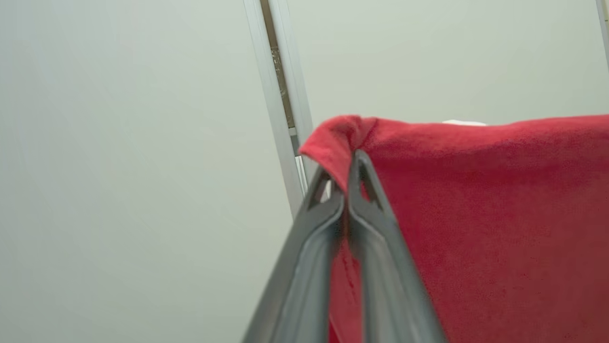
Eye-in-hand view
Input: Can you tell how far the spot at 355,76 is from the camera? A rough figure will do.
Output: About 28 inches
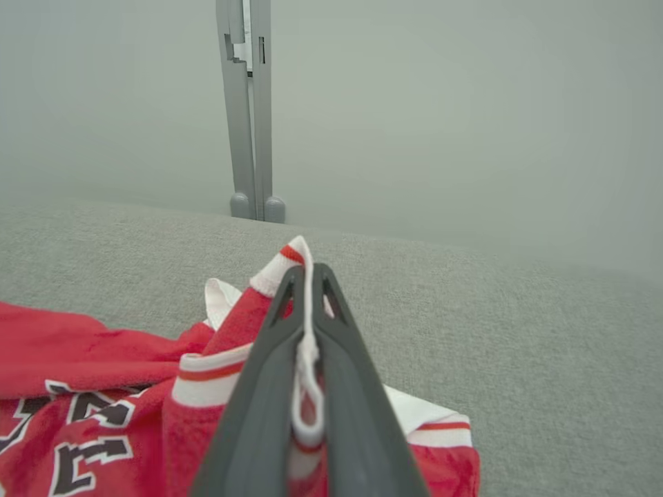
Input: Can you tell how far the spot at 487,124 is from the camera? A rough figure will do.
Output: About 20 inches
